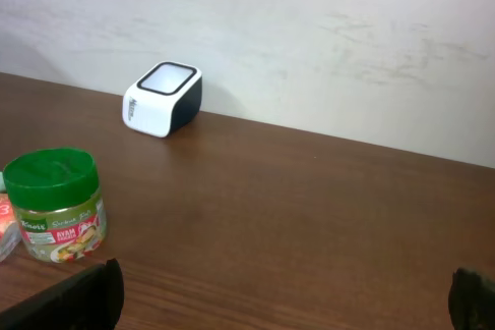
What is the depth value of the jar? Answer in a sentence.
Its depth is about 27cm.
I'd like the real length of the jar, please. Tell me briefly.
About 10cm, I think.
